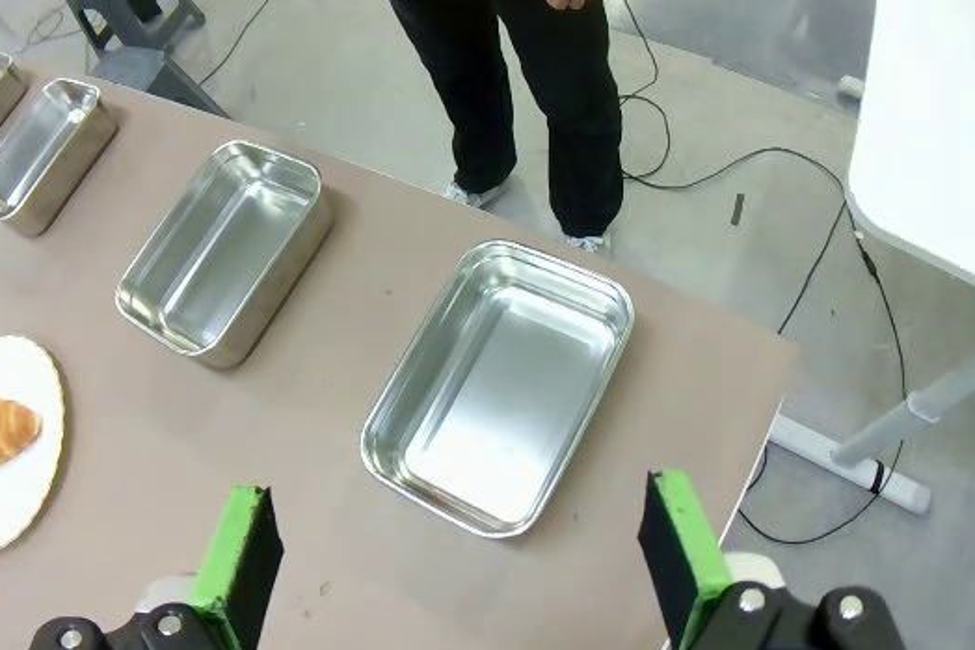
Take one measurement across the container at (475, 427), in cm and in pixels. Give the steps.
Actual size ≈ 18.8 cm
Edge pixels: (431, 510), (563, 264)
Size in pixels = √((563 − 431)² + (510 − 264)²) = 279 px
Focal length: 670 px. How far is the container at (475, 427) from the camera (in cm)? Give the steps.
Depth = focal length × actual size / size in pixels = 670 × 18.8 / 279 = 45.1 cm
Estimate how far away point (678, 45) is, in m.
1.676
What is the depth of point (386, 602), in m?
0.429
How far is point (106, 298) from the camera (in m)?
0.599
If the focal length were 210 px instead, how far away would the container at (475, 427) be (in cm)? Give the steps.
Depth = focal length × actual size / size in pixels = 210 × 18.8 / 279 = 14.2 cm
